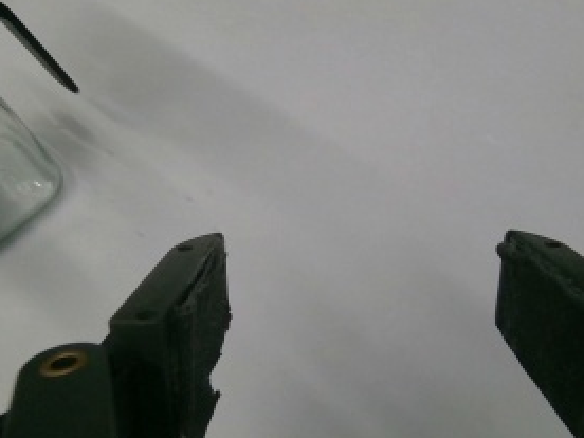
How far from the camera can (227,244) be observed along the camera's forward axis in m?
0.207

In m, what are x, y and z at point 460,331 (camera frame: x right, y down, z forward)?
(0.067, 0.045, 0.178)

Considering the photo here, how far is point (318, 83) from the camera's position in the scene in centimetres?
25.7

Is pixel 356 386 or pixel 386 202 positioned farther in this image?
pixel 386 202

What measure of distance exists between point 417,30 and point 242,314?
201mm

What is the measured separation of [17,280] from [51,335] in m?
0.033

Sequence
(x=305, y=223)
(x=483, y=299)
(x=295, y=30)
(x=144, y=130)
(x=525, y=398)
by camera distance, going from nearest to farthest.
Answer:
(x=525, y=398) < (x=483, y=299) < (x=305, y=223) < (x=144, y=130) < (x=295, y=30)

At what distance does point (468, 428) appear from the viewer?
0.521 ft

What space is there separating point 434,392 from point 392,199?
8.7cm

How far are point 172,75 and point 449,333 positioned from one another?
8.03 inches

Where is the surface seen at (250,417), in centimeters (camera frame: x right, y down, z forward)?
(-1.5, 7.3, 16.8)

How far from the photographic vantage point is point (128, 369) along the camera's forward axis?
6.9cm

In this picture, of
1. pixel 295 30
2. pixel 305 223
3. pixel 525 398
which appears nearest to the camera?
pixel 525 398

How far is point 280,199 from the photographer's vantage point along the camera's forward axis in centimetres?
21.7

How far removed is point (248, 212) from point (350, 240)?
0.049 meters

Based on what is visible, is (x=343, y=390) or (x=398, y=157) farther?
(x=398, y=157)

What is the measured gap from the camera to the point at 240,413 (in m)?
0.169

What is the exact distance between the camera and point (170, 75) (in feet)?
0.884

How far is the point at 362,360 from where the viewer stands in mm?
175

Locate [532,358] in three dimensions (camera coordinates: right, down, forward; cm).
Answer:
(4.5, 2.6, 8.2)

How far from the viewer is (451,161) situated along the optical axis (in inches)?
8.76

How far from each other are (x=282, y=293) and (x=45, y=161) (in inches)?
5.63

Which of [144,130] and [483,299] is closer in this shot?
[483,299]
